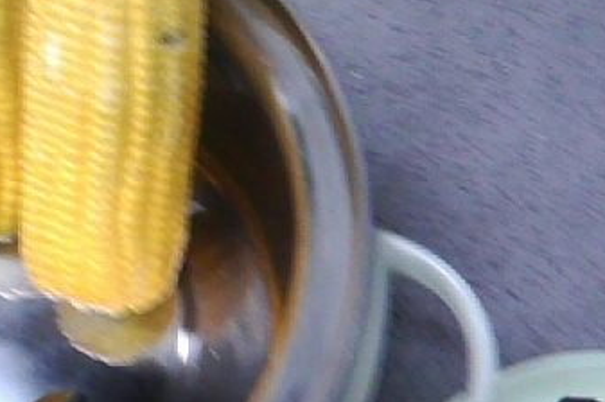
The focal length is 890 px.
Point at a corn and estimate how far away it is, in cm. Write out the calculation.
Location: (115, 15)
Edges: (23, 73), (199, 76)
Size in the image = sqrt((199 - 23)**2 + (76 - 73)**2) = 176 px
True size ~ 5.0 cm
Distance = focal length * true size / size in the image = 890 * 5.0 / 176 = 25.3 cm
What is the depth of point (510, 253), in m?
0.383
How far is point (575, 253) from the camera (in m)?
0.385
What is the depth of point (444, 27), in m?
0.444
